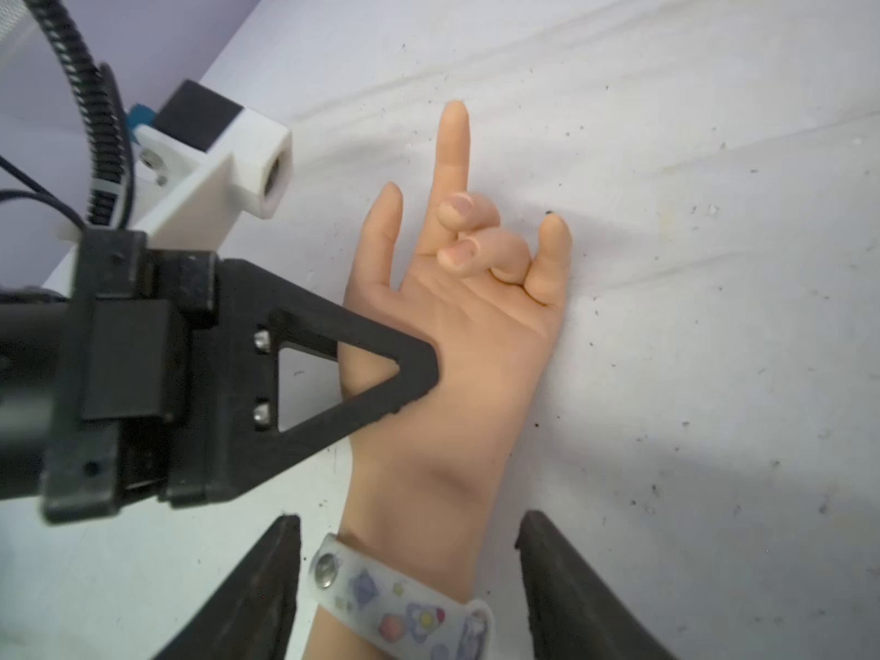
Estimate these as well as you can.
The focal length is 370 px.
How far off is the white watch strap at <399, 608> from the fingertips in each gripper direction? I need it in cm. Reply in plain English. 0.2 cm left, 2.5 cm down and 0.3 cm back in the gripper frame.
